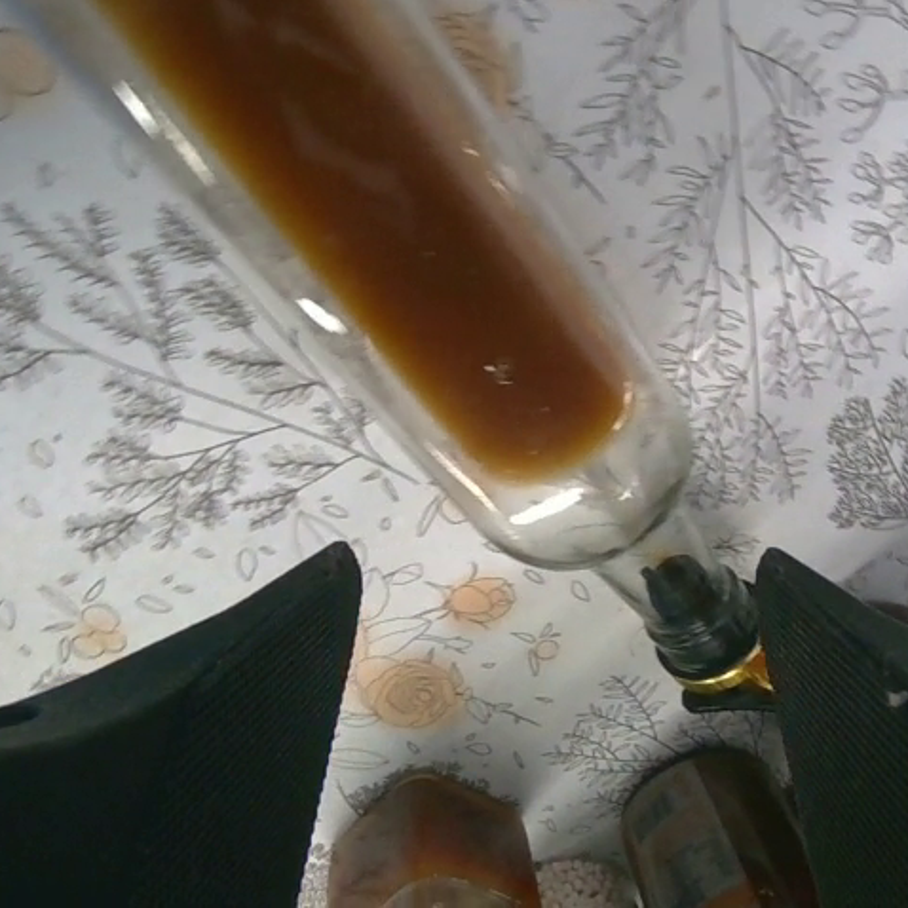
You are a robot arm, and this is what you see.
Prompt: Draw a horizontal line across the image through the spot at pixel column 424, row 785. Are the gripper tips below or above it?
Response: Above

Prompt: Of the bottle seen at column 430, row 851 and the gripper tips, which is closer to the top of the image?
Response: The gripper tips

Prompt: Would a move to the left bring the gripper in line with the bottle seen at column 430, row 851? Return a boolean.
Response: True

